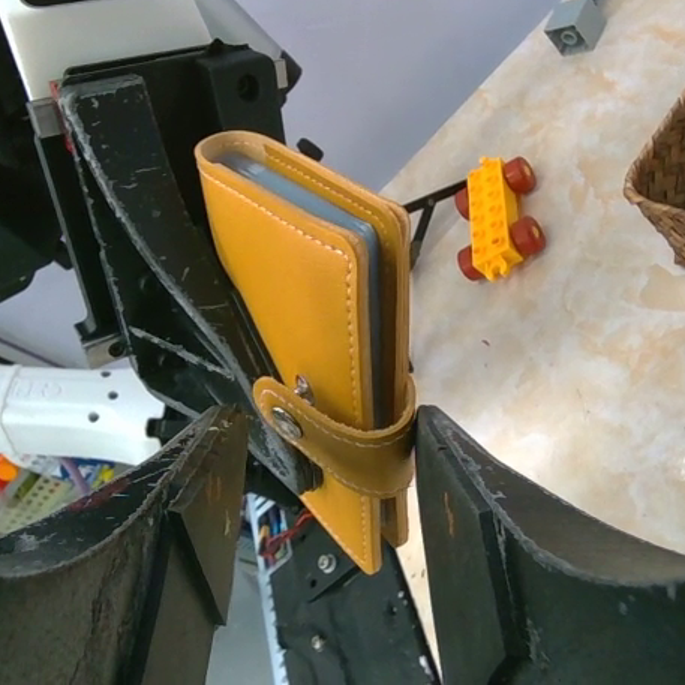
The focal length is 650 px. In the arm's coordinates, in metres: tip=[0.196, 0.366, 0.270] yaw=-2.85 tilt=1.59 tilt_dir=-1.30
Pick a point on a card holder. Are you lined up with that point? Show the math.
Card holder: at (300, 261)
Spot straight below the gripper: (324, 419)
Error right in the image ≈ 0.018 m, after correcting for the viewing angle (in raw pixels, the point is left of the landing spot)
Error up in the image ≈ 0.019 m
Image right, in the arm's axes = (cos(yaw), sin(yaw)) = (cos(-2.85), sin(-2.85)) = (-0.958, -0.287)
Image up, in the arm's axes = (-sin(yaw), cos(yaw)) = (0.287, -0.958)
Move = error right × image right + error up × image up = 0.018 × (-0.958, -0.287) + 0.019 × (0.287, -0.958) = (-0.012, -0.023) m
Goal = tip + move = (0.196, 0.366) + (-0.012, -0.023) = (0.184, 0.343) m
Length of the move = √((-0.012)² + (-0.023)²) = 0.026 m
Lined up (within 0.02 m)? 0.026 ≥ 0.02, so no
